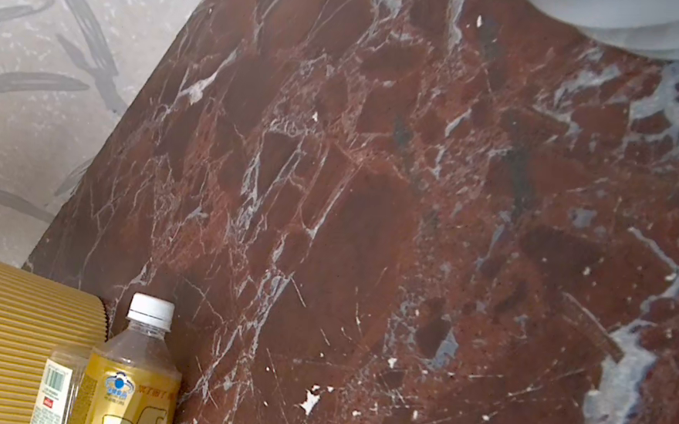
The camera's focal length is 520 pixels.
<question>Taking depth into account, what's the distance between point x=557, y=25 and point x=288, y=364? Use millimetres. A rough figure will do.</question>
<answer>194</answer>
<question>For my depth test, please say which of point x=557, y=25 and point x=130, y=262 is the farther object.</question>
<answer>point x=130, y=262</answer>
<question>What depth would a depth sensor at the camera report for point x=216, y=96? Use millimetres. A rough figure will do.</question>
<answer>435</answer>
<question>Please report the distance between the lens and point x=646, y=319. Use millimetres. A rough figure will do.</question>
<answer>202</answer>
<question>In terms of distance to the camera, which is greater: point x=47, y=357 or point x=518, y=133?</question>
<answer>point x=47, y=357</answer>
<question>200 millimeters: is point x=288, y=364 farther than that from the camera? Yes or no?</question>
<answer>yes</answer>
